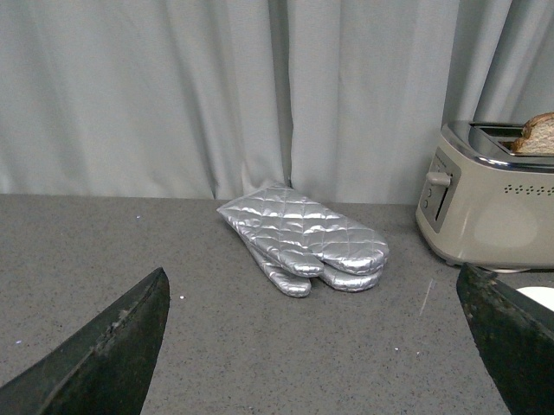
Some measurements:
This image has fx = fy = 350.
Estimate the depth separation of the spot at [407, 200] relative to the spot at [169, 401]. Roughly is fine. Tell me briefly.
Answer: Something like 34 cm.
Which is further off, the spot at [54, 159] or the spot at [135, 14]? Tell me briefly.
Answer: The more distant is the spot at [54, 159].
How much greater is the camera distance to the spot at [434, 77] than to the spot at [364, 331]? Roughly is fine. Tell me briefly.
Answer: Roughly 12 cm.
Estimate the distance between the camera and the spot at [278, 23]. Roughly is fine. Tell me briefly.
Answer: I'd say 53 cm.
how far is it the spot at [407, 200] to the spot at [434, 77]
Roughly is fine. Tell me briefly.
Answer: Straight line: 24 cm.
How much is the distance from the spot at [278, 23] to the spot at [54, 159]? Roughly is fine. Tell me briefly.
Answer: About 48 cm.
